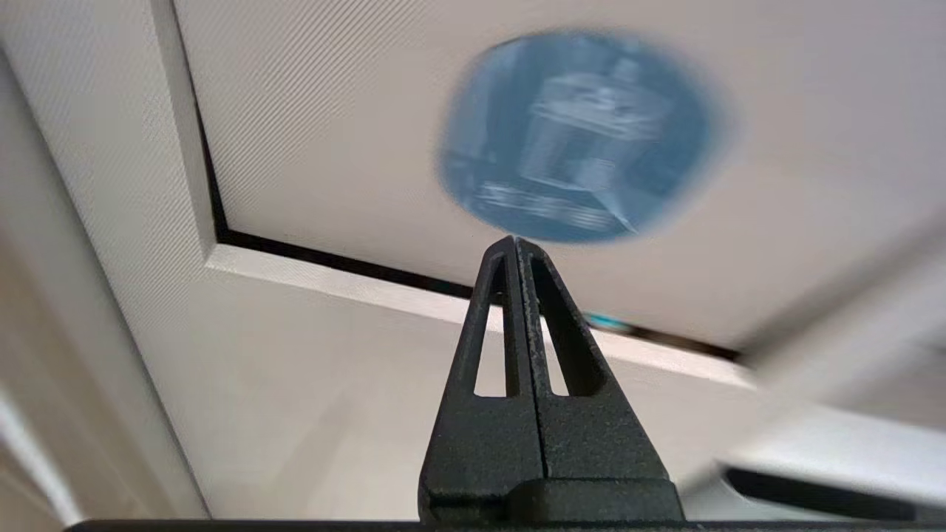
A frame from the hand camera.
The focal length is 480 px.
- distance from camera to the blue sticker at column 576, row 141 (m): 0.172
- the blue sticker at column 576, row 141 breadth (m): 0.093
